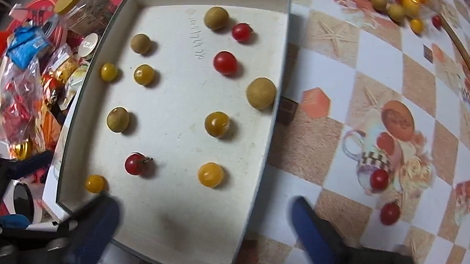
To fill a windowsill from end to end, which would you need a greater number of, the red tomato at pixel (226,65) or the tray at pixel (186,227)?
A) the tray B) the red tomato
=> B
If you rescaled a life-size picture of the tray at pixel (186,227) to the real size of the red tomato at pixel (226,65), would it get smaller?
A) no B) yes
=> B
